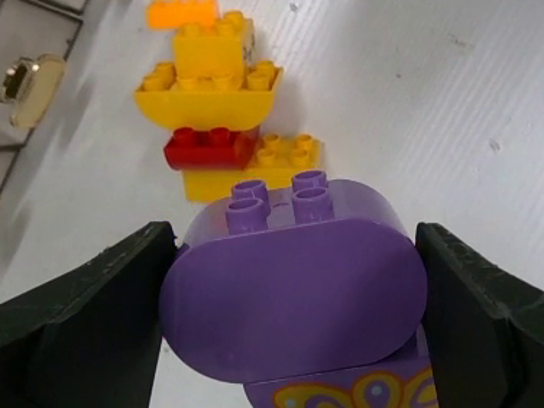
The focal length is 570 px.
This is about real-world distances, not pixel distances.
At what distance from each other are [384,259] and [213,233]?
0.130 ft

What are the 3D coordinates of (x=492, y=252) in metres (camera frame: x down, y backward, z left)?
(0.025, -0.283, -0.113)

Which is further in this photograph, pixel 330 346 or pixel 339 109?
pixel 339 109

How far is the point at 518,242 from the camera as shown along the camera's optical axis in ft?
0.92

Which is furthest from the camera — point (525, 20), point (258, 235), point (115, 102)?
point (115, 102)

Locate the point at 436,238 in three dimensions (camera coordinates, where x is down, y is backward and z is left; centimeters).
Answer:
(0.8, -12.7, -3.7)

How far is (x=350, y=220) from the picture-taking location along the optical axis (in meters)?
0.12

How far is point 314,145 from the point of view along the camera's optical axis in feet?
0.91

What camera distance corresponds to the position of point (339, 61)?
0.28m

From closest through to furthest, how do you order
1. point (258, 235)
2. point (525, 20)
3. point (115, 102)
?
point (258, 235) < point (525, 20) < point (115, 102)

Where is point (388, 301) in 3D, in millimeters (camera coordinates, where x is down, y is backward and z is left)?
(22, -130, -27)

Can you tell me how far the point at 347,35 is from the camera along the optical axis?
281mm

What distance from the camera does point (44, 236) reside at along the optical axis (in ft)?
1.06

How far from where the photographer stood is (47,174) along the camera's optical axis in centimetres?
32.0

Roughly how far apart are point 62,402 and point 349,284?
0.07 metres

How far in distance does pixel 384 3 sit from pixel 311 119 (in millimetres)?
69

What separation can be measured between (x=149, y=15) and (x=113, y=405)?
200 millimetres

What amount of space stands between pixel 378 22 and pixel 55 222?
20.5 cm

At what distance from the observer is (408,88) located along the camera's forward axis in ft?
0.92

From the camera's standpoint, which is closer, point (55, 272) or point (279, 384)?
point (279, 384)

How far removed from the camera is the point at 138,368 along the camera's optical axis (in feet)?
0.40

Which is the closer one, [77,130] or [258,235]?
[258,235]
